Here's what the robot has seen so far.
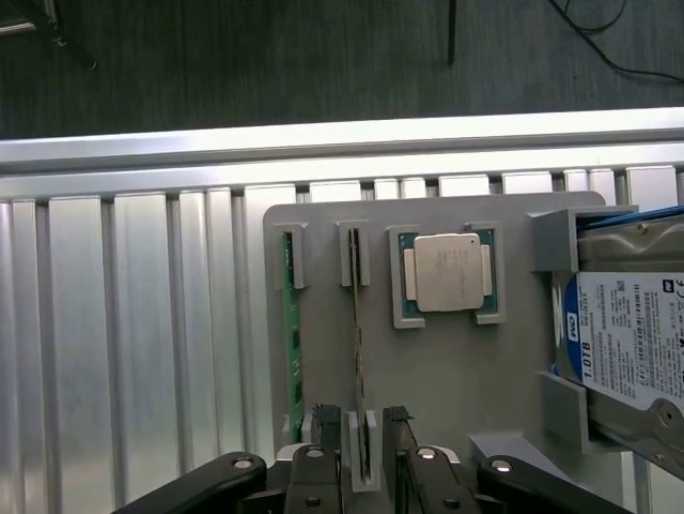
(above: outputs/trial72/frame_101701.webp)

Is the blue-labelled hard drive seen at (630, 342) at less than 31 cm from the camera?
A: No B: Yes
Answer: B
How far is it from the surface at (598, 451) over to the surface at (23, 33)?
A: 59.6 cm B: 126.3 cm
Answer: B
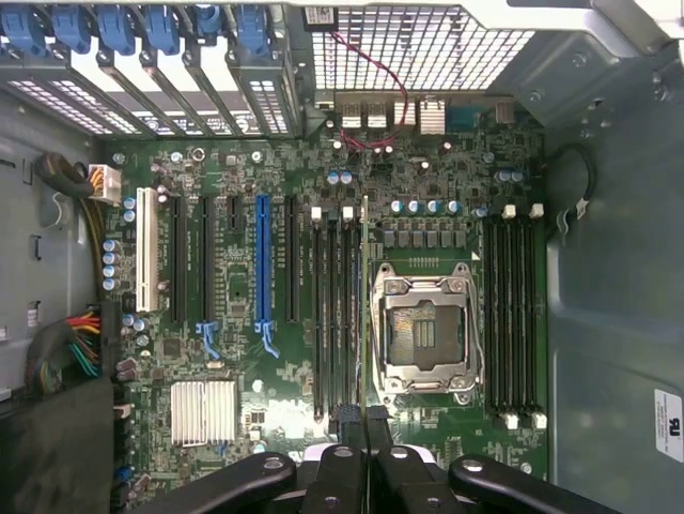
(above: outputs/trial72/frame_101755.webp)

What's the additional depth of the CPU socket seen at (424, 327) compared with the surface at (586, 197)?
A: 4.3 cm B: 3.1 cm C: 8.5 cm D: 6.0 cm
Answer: A
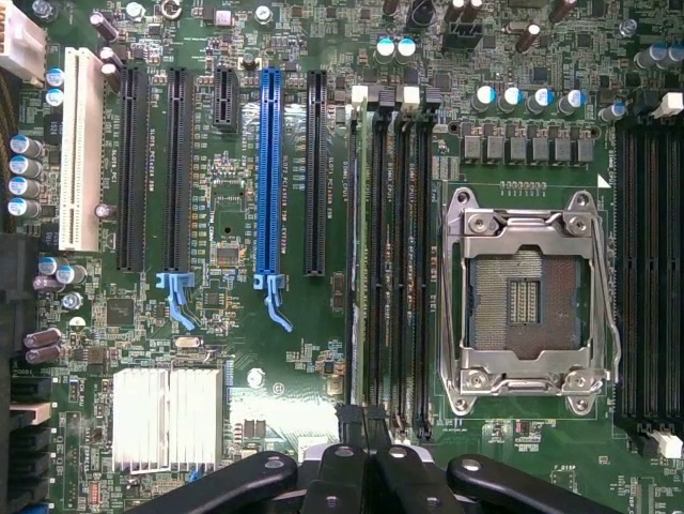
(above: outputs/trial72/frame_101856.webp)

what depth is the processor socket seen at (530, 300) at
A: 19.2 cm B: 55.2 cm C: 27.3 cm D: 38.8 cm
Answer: A
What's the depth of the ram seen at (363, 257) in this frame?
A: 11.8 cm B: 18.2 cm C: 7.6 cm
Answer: B
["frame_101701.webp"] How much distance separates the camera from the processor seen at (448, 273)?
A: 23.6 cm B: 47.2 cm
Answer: A
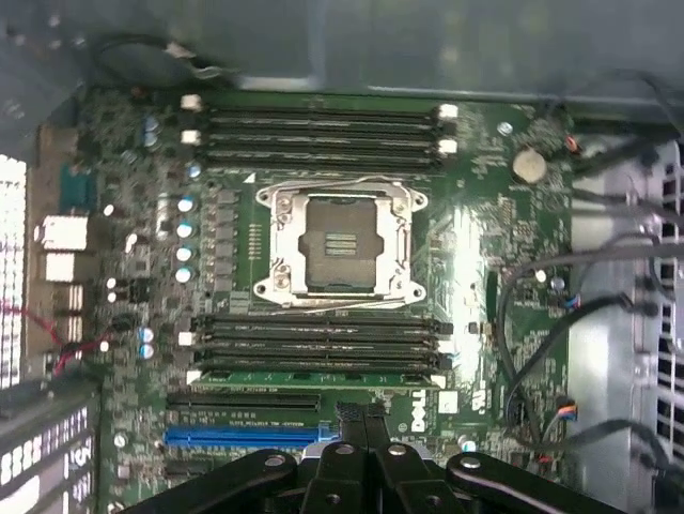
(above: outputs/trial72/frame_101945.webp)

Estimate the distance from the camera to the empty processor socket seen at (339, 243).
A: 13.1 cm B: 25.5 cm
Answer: B
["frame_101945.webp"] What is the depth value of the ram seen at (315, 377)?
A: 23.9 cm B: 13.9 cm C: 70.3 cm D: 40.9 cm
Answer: A
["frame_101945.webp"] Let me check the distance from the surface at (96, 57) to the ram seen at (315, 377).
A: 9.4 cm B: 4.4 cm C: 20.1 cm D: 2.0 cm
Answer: C
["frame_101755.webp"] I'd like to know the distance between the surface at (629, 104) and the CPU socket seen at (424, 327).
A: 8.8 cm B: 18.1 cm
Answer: B
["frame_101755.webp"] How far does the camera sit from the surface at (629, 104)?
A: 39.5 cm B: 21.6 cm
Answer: B
